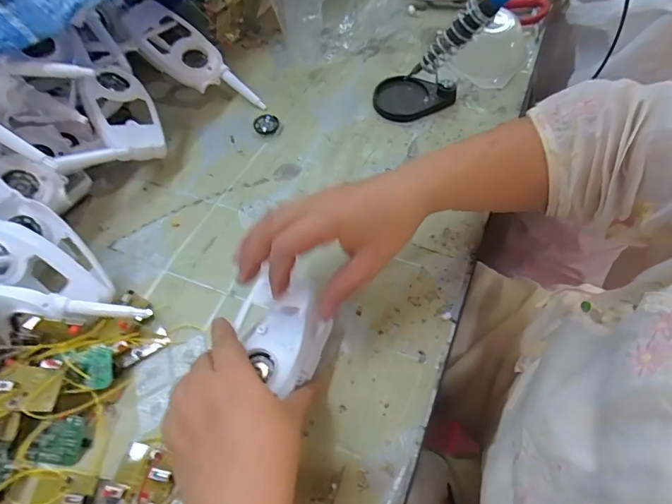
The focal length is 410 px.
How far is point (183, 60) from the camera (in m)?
0.446
